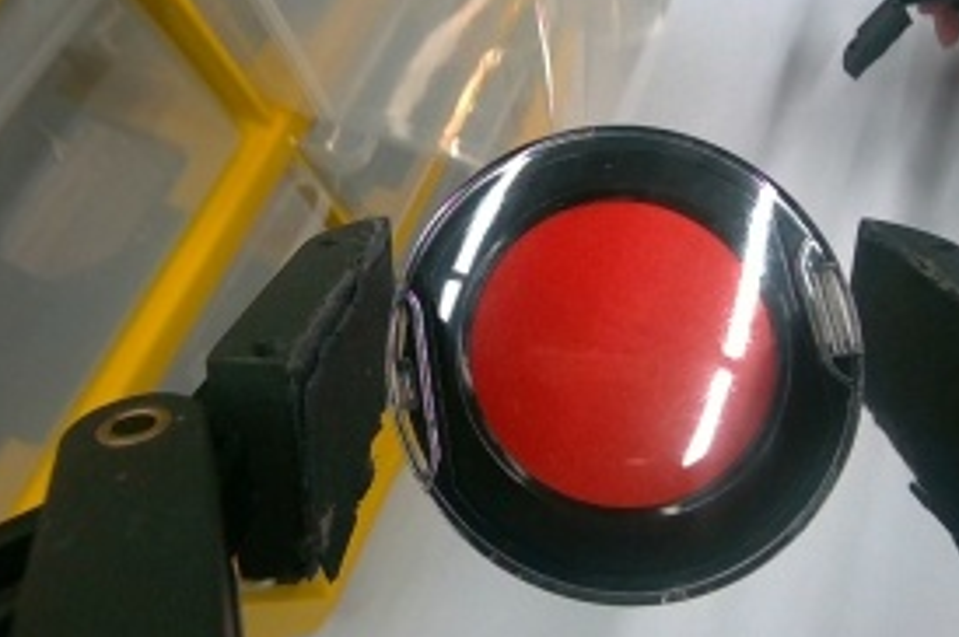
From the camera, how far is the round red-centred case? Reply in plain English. 8.6 centimetres.
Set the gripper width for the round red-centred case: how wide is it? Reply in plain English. About 5.2 centimetres across.
